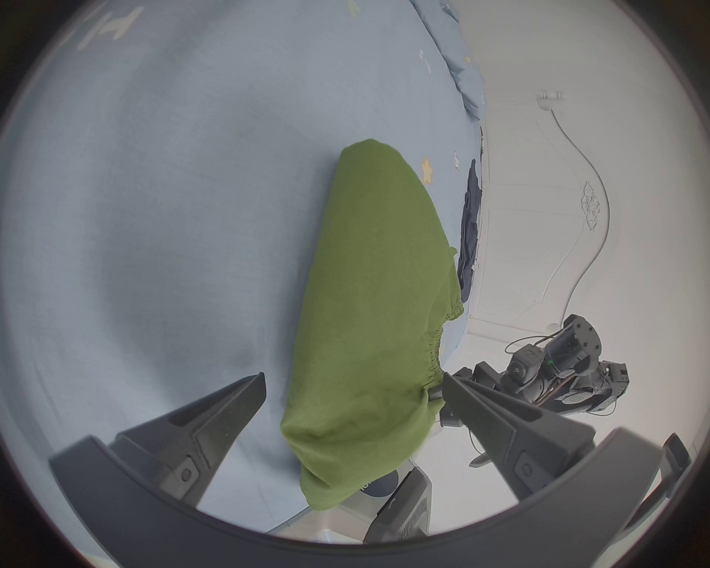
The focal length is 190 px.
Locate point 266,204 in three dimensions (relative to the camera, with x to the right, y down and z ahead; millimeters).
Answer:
(-44, -40, 85)

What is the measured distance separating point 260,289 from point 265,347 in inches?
1.29

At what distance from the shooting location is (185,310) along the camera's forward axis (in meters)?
0.064

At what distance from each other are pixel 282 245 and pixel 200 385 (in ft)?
0.270

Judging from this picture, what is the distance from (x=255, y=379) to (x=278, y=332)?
30 mm

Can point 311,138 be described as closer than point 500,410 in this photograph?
No

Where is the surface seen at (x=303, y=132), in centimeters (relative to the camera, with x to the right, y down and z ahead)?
(-3.0, -8.7, 9.0)

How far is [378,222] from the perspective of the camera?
0.313 feet

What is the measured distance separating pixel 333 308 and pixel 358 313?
0.046 ft

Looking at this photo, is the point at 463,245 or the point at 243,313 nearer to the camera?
the point at 243,313

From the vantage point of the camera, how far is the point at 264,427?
0.325 ft

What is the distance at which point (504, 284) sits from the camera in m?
0.737

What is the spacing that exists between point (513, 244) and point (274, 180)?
38.94 inches

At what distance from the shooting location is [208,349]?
0.073m

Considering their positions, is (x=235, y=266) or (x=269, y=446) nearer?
(x=235, y=266)

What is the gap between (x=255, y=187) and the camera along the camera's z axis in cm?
7.9

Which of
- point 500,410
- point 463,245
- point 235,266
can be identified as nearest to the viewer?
point 500,410

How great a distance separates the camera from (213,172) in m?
0.063

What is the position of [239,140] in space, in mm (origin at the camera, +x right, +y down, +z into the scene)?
(-53, -66, 67)

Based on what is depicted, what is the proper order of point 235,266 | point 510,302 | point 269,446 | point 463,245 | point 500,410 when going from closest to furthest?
point 500,410 < point 235,266 < point 269,446 < point 463,245 < point 510,302

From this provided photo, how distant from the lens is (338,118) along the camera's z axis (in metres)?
0.106

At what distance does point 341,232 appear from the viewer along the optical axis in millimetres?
91

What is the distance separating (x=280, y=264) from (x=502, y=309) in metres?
0.963
